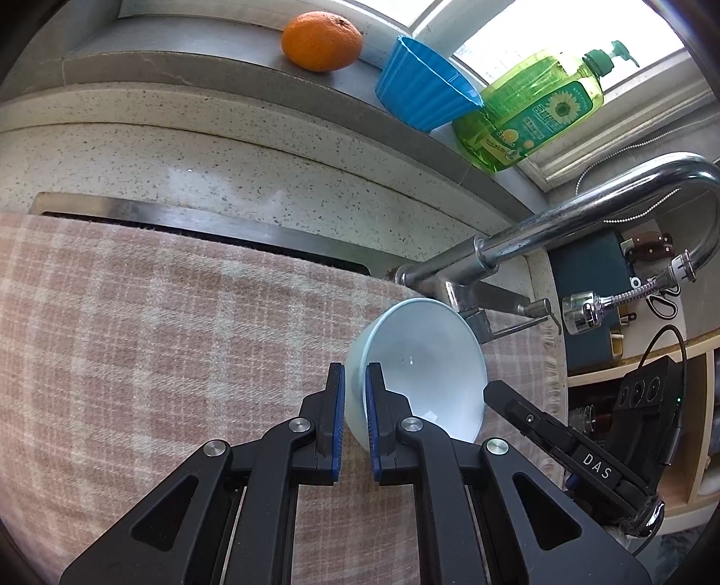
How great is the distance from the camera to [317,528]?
0.146m

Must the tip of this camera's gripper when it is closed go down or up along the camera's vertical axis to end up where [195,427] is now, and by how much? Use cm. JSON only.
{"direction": "down", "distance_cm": 4.2}

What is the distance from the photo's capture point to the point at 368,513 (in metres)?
0.168

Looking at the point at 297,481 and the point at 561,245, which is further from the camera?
the point at 561,245

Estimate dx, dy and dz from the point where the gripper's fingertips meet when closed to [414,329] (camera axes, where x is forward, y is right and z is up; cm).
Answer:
(4.6, 3.9, 1.5)

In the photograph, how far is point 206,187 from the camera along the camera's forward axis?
0.682ft

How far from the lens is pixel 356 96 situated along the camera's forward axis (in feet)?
0.704

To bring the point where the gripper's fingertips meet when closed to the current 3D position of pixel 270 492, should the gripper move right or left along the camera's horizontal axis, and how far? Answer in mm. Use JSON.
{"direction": "left", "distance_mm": 19}

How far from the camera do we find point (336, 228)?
266mm

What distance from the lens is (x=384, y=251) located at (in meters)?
0.288

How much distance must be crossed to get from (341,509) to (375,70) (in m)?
0.441

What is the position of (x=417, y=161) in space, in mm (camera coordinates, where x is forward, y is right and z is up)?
(288, 73, 160)

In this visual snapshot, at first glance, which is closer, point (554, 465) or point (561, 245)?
point (554, 465)

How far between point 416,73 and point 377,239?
17.8 centimetres

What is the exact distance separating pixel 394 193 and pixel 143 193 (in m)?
0.281

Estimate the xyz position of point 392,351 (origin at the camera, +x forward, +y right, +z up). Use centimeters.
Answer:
(17.3, 2.4, -3.3)

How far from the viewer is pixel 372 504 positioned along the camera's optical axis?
6.77 inches

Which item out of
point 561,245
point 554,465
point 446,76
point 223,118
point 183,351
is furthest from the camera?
point 561,245

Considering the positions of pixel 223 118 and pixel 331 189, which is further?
pixel 331 189

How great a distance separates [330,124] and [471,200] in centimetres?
21.8

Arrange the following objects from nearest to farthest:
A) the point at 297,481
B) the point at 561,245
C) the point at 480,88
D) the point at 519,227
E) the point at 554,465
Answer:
the point at 297,481, the point at 519,227, the point at 480,88, the point at 554,465, the point at 561,245

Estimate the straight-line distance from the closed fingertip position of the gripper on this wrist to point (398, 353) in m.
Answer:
0.053

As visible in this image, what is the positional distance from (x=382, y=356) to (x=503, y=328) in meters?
0.228

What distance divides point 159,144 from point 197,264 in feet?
0.519

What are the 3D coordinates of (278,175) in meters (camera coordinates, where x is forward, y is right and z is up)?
(0.249, -0.076, 0.123)

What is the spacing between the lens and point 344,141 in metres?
0.252

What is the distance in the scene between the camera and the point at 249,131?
22.5cm
